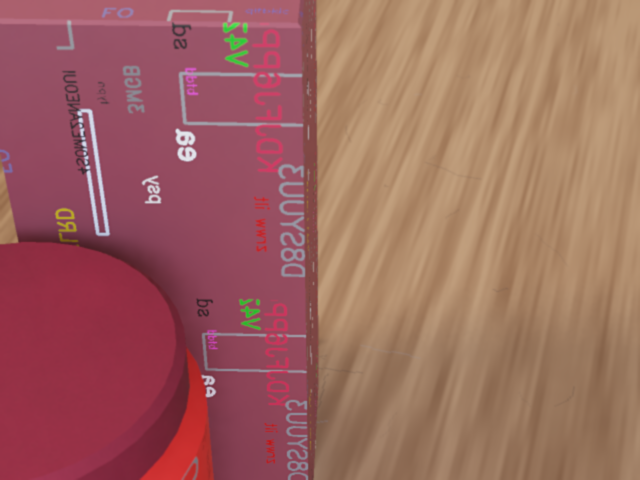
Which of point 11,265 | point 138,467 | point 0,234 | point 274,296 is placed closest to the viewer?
point 138,467

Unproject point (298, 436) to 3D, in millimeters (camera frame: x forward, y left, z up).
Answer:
(336, 6, -54)

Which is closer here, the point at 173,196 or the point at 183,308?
the point at 173,196

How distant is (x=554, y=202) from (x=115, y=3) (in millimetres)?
294

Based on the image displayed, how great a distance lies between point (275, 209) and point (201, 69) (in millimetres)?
41

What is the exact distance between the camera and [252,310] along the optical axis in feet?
1.01

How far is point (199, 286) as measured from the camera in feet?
0.99

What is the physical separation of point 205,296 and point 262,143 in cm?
4.9

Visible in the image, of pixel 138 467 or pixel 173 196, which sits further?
pixel 173 196

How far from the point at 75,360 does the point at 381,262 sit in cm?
24.6

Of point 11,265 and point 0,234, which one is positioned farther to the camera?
point 0,234

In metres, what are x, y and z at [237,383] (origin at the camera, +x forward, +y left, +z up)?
(0.324, 0.022, -0.038)

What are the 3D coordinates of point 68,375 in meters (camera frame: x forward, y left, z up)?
(0.250, 0.052, -0.028)

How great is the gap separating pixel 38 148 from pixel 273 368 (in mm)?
86

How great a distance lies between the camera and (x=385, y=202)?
20.38 inches

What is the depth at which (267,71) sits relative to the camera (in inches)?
10.37

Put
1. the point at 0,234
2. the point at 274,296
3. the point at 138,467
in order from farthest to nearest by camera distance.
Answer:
the point at 0,234, the point at 274,296, the point at 138,467

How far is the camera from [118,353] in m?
0.26

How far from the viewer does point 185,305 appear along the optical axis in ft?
1.01

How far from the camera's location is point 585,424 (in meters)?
0.42

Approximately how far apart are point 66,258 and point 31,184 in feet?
0.07

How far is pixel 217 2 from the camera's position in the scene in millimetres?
264

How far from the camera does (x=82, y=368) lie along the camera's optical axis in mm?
251
